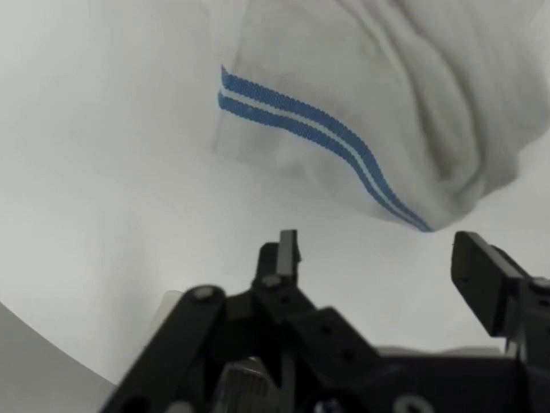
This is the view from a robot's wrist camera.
<question>hey which is further back, the surface at (318, 89) or the surface at (102, 248)
Reply in plain English.</question>
<answer>Of the surface at (318, 89) and the surface at (102, 248), the one with the larger depth is the surface at (102, 248).</answer>
<question>Tell me how far it is between the surface at (318, 89) and the surface at (473, 382). Reply in plain English.</question>
<answer>The surface at (318, 89) and the surface at (473, 382) sit about 189 mm from each other.</answer>
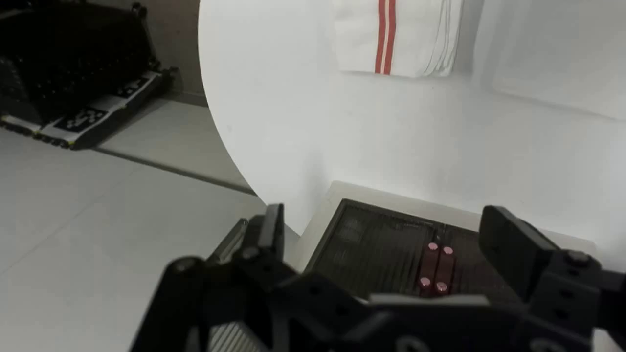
<question>hey which is further back, the surface at (53, 258) or the surface at (399, 32)
Reply in plain English.</question>
<answer>Of the surface at (53, 258) and the surface at (399, 32), the one with the larger depth is the surface at (53, 258).</answer>
<question>Tell me how far it is between the surface at (526, 110) and the surface at (565, 191). Reply in plain English.</question>
<answer>The surface at (526, 110) and the surface at (565, 191) sit about 164 mm from each other.</answer>
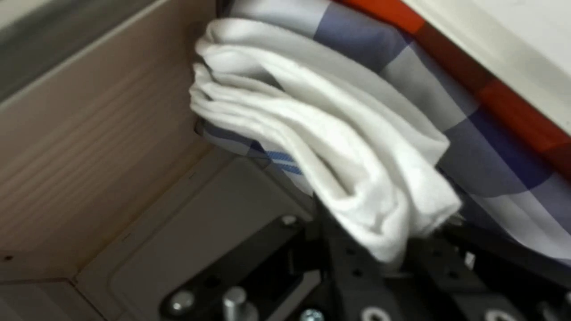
<question>hey which is further back, the surface at (19, 56) or the surface at (365, 80)
Reply in plain English.</question>
<answer>Of the surface at (19, 56) and the surface at (365, 80), the one with the larger depth is the surface at (365, 80).</answer>
<question>Tell me how far it is between the surface at (493, 72) and the surface at (351, 141). Reply in plain English.</question>
<answer>The surface at (493, 72) and the surface at (351, 141) sit about 55 mm from each other.</answer>
